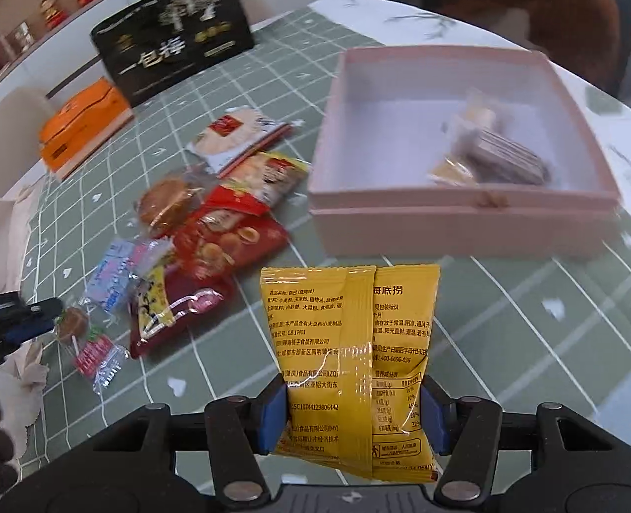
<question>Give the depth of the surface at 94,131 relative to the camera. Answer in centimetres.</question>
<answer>Approximately 46.9 cm.</answer>
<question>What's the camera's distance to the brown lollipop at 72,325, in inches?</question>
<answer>Approximately 11.4 in.</answer>
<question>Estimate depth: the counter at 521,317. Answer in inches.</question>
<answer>Approximately 8.2 in.</answer>
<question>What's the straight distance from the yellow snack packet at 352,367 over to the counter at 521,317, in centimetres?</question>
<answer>Approximately 14.5 cm.</answer>
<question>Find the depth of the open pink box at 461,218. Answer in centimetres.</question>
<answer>Approximately 20.7 cm.</answer>
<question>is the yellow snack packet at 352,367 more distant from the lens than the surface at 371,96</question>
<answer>No.</answer>
